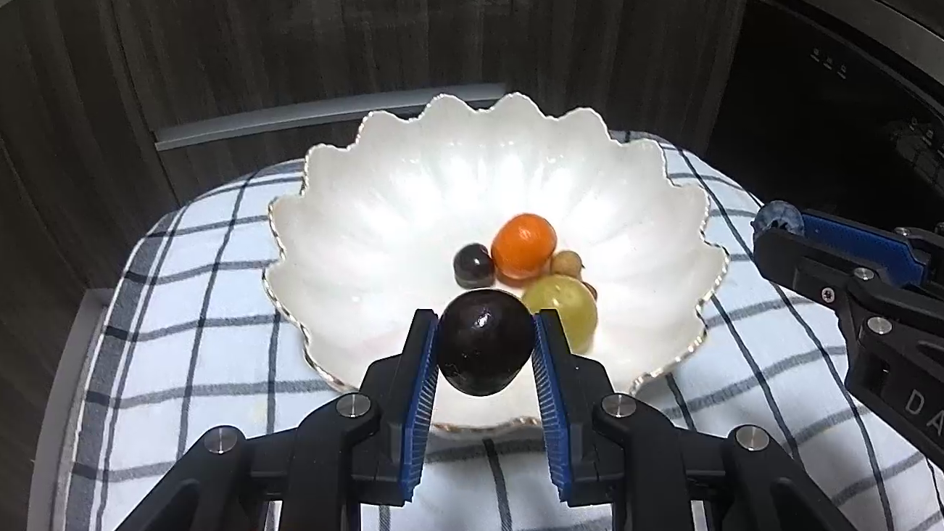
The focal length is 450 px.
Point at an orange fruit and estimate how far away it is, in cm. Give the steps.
Location: (524, 244)
Opposite edges: (507, 279), (538, 215)
Span in pixels = sqrt((538 - 507)^2 + (279 - 215)^2) = 71 px
True span: about 4.5 cm
Distance from the camera = focal length * true span / span in pixels = 450 * 4.5 / 71 = 28.5 cm
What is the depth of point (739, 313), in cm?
27.6
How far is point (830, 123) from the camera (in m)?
0.48
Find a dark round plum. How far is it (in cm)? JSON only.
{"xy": [483, 329], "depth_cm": 10.8}
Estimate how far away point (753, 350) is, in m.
0.25
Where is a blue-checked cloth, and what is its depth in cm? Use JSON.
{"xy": [193, 349], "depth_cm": 24.1}
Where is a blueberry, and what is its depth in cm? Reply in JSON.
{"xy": [781, 215], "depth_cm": 13.3}
